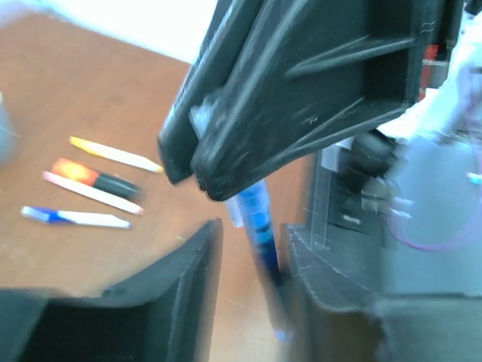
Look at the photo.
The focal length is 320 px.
required lateral move for the pen located at (50,216)	left
range to the pen located at (50,216)	42 centimetres
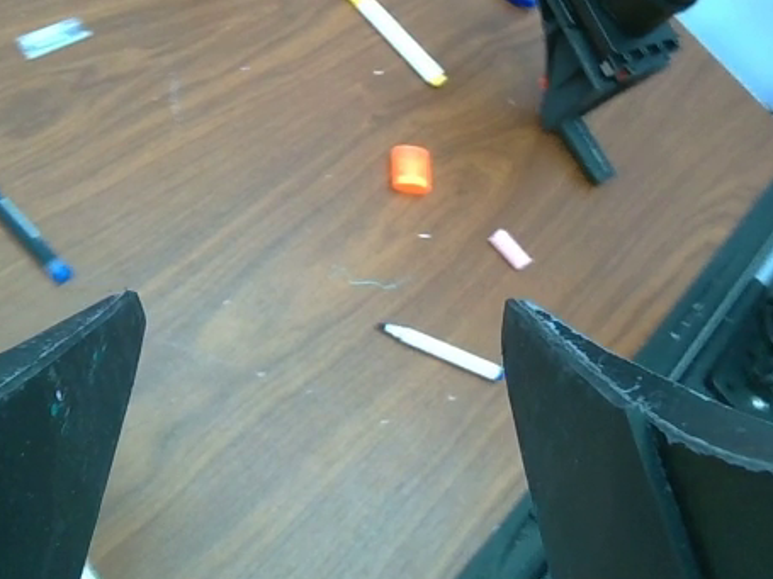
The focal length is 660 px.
required lateral move for the orange cap	right
range to the orange cap	47 centimetres
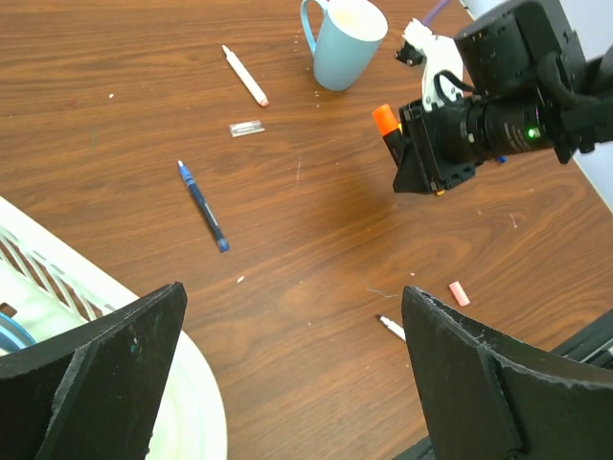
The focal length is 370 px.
required lateral move for the dark blue pen located at (186,174)	left
range to the white pen located at (243,74)	51 centimetres
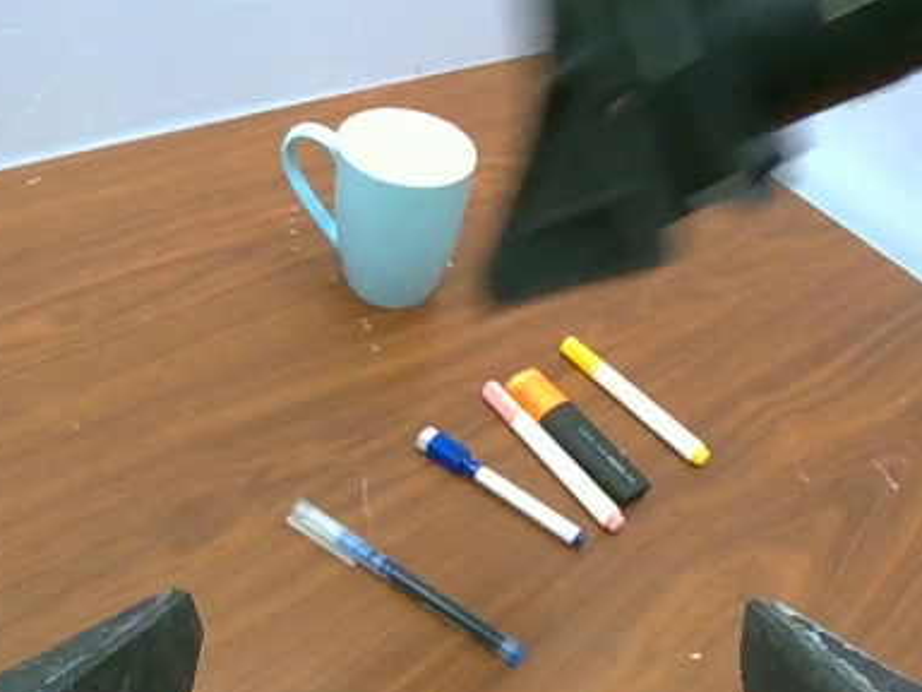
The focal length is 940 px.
required lateral move for the blue pen located at (306,517)	left
range to the cap located at (531,388)	57 centimetres
